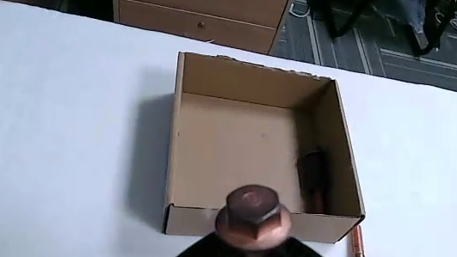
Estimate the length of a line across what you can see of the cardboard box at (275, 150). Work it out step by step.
True size ≈ 15.5 cm
Opposite edges: (169, 142), (354, 157)
Apparent size = √((354 − 169)² + (157 − 142)²) = 186 px
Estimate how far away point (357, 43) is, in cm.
193.8
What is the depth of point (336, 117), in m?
0.37
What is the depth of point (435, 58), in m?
2.09
